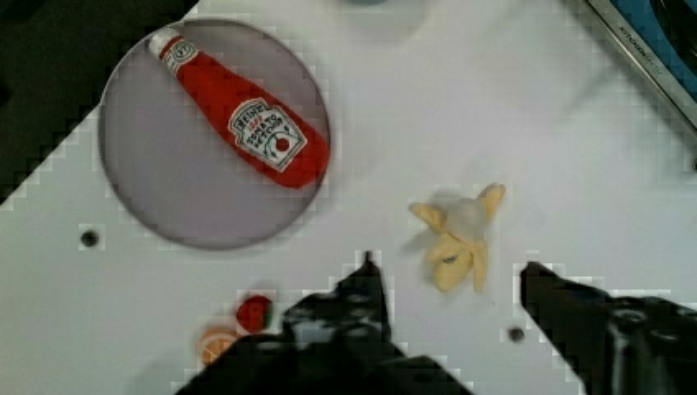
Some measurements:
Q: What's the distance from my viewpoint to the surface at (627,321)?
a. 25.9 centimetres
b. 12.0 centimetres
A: b.
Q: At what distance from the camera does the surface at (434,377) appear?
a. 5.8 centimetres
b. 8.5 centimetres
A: b.
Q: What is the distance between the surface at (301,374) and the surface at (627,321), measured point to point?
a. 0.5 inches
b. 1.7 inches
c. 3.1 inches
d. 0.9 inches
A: c.
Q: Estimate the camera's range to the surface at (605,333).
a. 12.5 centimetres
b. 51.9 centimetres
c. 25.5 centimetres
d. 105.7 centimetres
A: a.
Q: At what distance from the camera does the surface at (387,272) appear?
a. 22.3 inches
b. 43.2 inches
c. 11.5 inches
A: a.
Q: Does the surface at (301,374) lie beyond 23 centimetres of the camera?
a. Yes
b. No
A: b.
